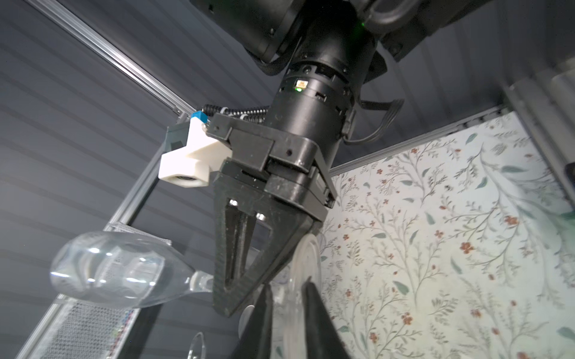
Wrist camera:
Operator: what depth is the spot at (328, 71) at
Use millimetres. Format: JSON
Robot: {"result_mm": 128}
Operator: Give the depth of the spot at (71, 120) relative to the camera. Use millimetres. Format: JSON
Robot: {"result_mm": 480}
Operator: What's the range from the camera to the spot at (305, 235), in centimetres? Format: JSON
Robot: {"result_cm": 12}
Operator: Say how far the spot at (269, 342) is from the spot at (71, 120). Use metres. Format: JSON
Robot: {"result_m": 0.68}
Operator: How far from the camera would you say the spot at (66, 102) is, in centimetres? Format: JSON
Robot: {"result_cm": 48}
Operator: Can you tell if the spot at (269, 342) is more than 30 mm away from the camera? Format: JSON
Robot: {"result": true}
